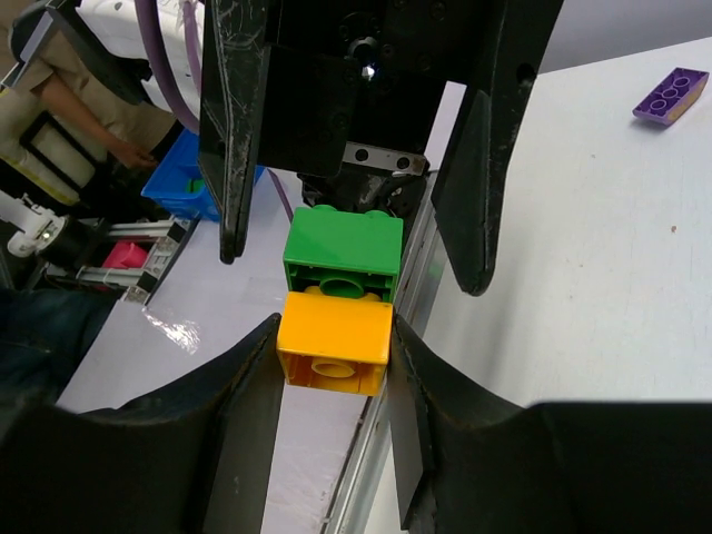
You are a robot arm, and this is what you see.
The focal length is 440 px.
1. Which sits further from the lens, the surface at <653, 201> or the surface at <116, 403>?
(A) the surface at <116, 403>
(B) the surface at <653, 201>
A
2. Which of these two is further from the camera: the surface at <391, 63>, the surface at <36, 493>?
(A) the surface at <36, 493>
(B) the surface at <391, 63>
B
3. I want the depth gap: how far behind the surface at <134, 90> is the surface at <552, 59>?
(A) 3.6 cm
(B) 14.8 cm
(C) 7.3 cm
B
